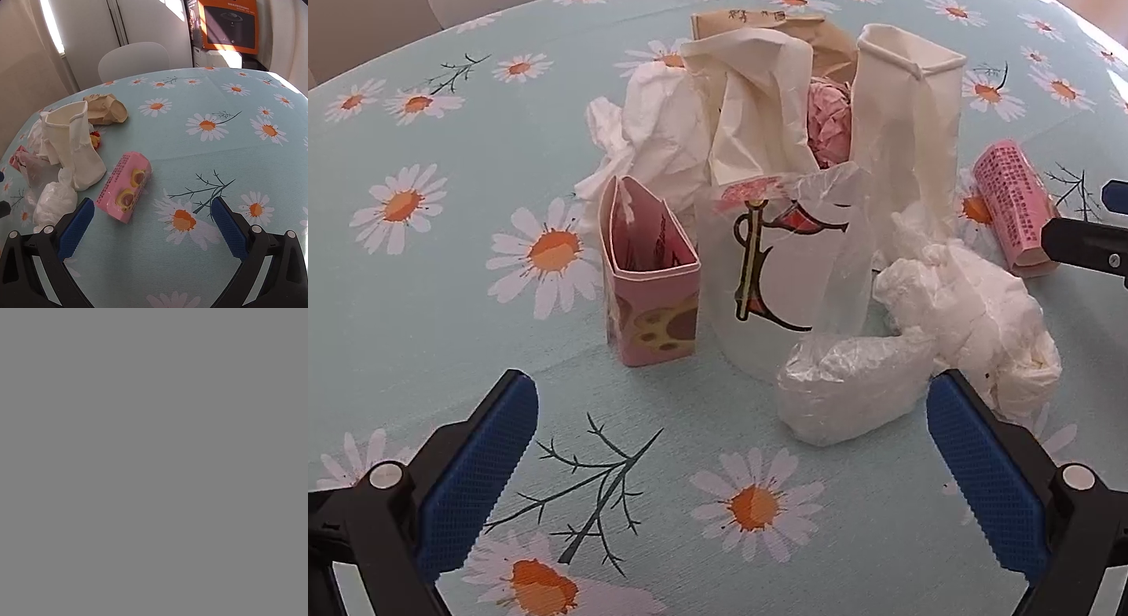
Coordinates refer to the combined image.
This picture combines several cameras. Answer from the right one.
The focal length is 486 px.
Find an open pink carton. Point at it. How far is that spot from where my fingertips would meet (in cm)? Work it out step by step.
Where the fingertips would meet: at (728, 364), depth ≈ 13.1 cm
Open pink carton: at (648, 295), depth ≈ 13.0 cm
Ahead = object depth − fingertip depth = 13.0 − 13.1 = -0.1 cm
Right of the fingertips ≈ -2.2 cm
Down from the fingertips ≈ -2.0 cm
Total distance = √(ahead² + right² + down²) = √((-0.1)² + (-2.2)² + (-2.0)²) = 3.0 cm
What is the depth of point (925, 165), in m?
0.178
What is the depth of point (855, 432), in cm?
14.9
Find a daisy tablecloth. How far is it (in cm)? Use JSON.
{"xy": [338, 277], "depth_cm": 17.8}
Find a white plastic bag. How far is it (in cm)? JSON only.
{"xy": [778, 269], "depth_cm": 13.9}
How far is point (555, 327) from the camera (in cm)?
17.6
